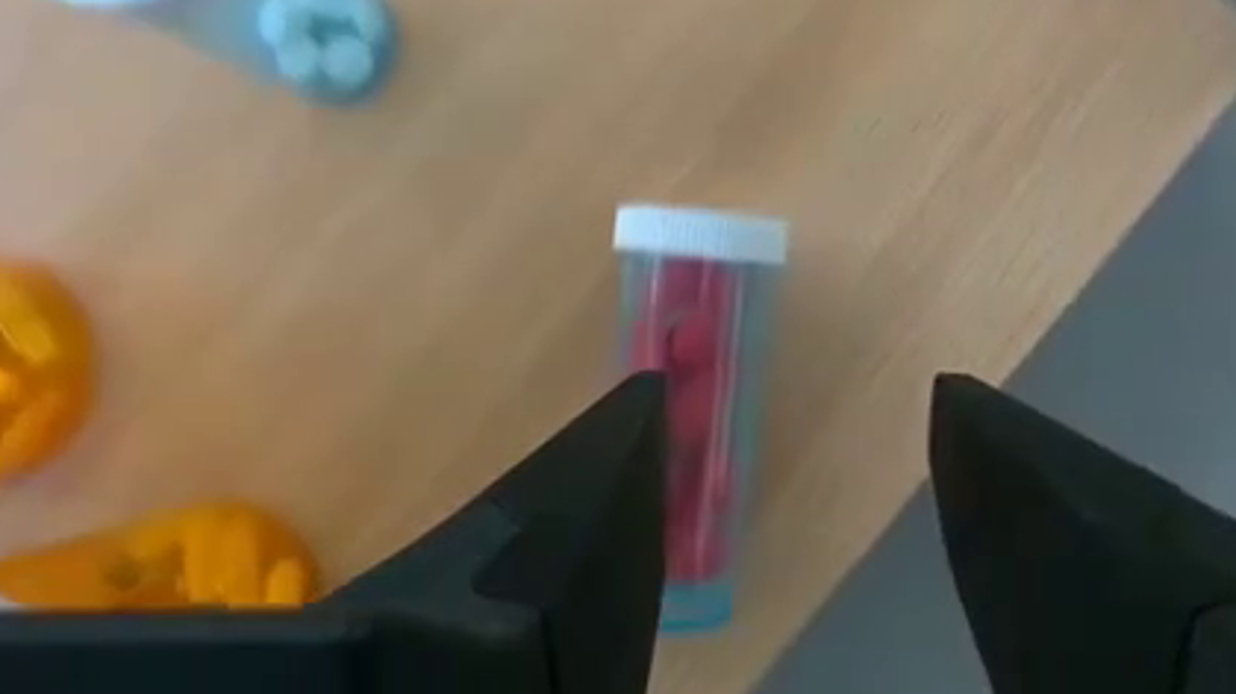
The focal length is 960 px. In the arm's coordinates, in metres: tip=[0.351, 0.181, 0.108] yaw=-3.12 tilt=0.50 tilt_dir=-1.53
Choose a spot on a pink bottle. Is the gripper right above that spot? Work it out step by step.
Pink bottle: pixel (695, 404)
Where the gripper would land: (784, 408)
Gap right in the image ~ -0.014 m
Gap up in the image ~ 0.001 m
Image right, in the arm's axes = (cos(yaw), sin(yaw)) = (cos(-3.12), sin(-3.12)) = (-1.000, -0.022)
Image up, in the arm's axes = (-sin(yaw), cos(yaw)) = (0.022, -1.000)
Move = gap right * image right + gap up * image up = -0.014 * (-1.000, -0.022) + 0.001 * (0.022, -1.000) = (0.014, -0.001) m
Goal = tip + move = (0.351, 0.181) + (0.014, -0.001) = (0.365, 0.180) m
Length of the move = sqrt(0.014**2 + (-0.001)**2) = 0.014 m
Lined up (within 0.02 m)? 0.014 < 0.02, so yes
